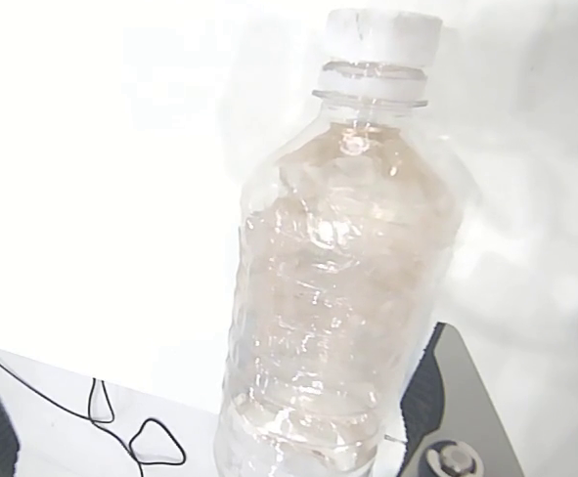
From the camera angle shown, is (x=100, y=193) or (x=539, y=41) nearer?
(x=539, y=41)

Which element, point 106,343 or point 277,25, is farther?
point 106,343

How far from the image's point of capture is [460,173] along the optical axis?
178 mm

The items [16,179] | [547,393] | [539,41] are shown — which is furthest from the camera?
[16,179]

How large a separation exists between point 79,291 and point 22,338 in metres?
0.07

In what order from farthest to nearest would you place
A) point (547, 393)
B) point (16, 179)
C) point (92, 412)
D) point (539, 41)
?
point (92, 412)
point (16, 179)
point (547, 393)
point (539, 41)

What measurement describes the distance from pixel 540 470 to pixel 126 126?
0.23 meters

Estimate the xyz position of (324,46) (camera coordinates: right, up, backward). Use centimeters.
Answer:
(1.1, 6.6, -17.5)

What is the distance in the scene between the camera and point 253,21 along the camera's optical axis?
0.18 m

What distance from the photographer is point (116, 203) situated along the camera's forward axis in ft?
0.72

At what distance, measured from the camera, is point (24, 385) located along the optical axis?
4.056ft

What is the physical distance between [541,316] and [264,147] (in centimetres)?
12.1

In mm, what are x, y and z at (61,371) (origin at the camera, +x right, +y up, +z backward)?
(-617, -359, -1167)

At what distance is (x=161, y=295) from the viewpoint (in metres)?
0.23

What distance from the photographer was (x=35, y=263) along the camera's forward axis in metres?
0.25

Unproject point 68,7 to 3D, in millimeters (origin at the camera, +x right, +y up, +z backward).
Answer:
(-91, 97, -193)

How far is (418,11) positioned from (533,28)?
3.4cm

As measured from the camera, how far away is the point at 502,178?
175 mm

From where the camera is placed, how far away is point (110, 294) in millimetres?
242

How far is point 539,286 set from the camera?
0.18m

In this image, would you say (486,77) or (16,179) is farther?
(16,179)

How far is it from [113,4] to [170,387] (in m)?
0.19
